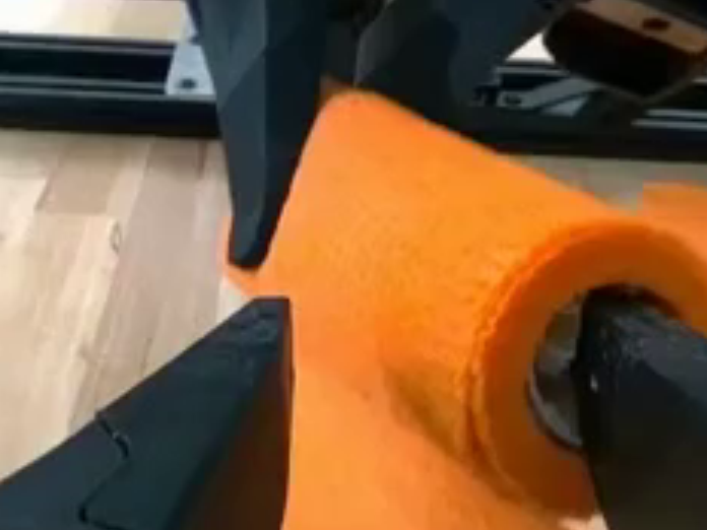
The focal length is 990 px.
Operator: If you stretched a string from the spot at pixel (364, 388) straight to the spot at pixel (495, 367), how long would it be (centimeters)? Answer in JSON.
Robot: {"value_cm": 3.0}
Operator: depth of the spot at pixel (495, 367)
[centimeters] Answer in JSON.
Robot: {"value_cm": 10.0}
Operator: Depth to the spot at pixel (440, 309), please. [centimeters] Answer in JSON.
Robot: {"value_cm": 10.6}
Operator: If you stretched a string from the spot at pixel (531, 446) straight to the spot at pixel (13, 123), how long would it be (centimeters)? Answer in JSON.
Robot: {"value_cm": 44.6}
